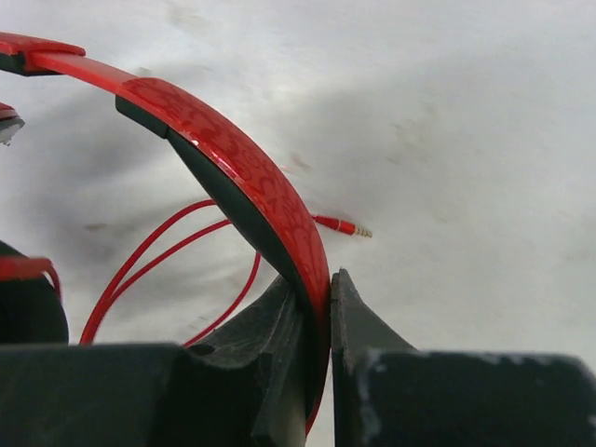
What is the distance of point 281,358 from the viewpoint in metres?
0.075

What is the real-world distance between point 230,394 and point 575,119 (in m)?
0.246

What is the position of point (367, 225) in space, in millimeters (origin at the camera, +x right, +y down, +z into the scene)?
(42, 1, 237)

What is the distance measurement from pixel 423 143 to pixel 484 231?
65 mm

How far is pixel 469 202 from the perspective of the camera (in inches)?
9.02

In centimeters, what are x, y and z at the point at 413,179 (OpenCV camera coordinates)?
(6.7, -2.6, 22.8)

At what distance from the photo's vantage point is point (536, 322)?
0.245 metres

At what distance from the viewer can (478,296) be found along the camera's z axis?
244 mm

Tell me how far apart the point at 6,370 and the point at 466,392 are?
0.123 ft

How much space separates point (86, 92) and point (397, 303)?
0.707 ft

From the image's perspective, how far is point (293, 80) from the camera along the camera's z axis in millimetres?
220

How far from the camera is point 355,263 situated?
243mm

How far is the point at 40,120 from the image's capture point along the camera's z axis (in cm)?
23.5

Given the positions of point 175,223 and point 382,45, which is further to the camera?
point 175,223

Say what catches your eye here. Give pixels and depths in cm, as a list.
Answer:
- white desk (499, 140): 21.9 cm
- red plastic over-ear headphones (248, 177): 10.1 cm

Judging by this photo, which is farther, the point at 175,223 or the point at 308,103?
the point at 175,223

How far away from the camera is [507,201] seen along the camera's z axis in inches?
8.96

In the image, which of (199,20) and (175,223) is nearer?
(199,20)
